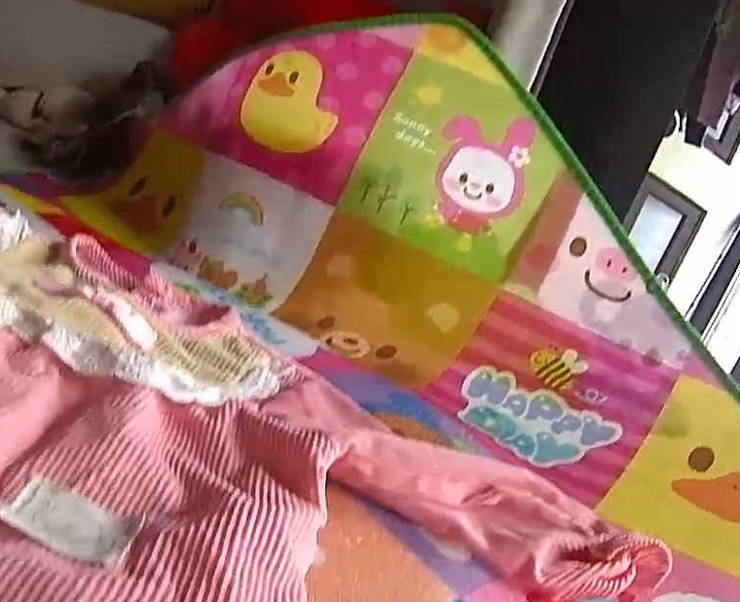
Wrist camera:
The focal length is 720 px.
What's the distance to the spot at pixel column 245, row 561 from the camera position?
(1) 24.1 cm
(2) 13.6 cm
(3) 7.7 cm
(1) 24.1 cm
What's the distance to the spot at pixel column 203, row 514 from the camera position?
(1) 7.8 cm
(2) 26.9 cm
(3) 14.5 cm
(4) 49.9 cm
(2) 26.9 cm
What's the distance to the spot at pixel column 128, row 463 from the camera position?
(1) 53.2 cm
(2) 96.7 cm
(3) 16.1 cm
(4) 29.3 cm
(4) 29.3 cm
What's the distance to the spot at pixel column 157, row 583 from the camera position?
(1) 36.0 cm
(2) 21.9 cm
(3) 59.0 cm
(2) 21.9 cm
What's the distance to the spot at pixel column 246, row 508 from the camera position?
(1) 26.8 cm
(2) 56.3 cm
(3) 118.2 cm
(1) 26.8 cm
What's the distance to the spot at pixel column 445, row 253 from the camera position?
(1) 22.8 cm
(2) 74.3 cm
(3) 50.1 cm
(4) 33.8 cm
(2) 74.3 cm
